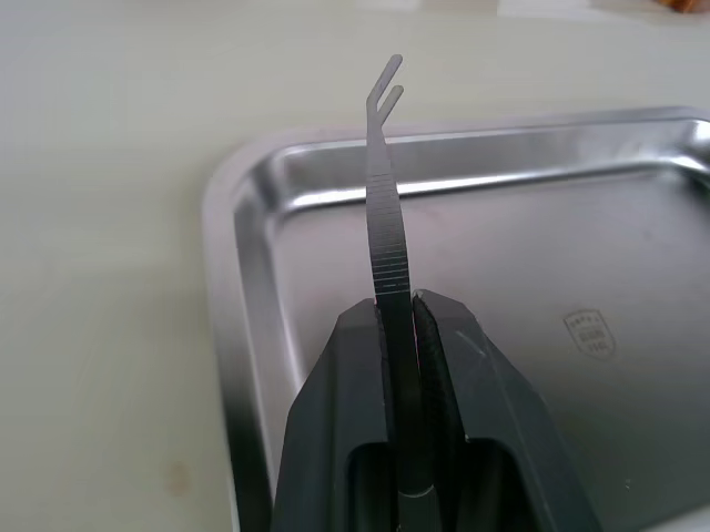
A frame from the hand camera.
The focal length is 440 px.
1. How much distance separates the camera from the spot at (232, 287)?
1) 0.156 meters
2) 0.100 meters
1) 0.156 meters
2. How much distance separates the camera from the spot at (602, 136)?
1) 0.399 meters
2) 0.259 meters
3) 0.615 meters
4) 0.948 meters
2) 0.259 meters
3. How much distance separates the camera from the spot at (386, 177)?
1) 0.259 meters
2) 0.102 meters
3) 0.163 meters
2) 0.102 meters
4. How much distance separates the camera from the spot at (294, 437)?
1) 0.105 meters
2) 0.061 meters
2) 0.061 meters
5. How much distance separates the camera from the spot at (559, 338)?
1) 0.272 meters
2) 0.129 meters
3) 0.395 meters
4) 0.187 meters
4) 0.187 meters
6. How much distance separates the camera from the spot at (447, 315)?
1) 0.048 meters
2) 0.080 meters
2) 0.080 meters
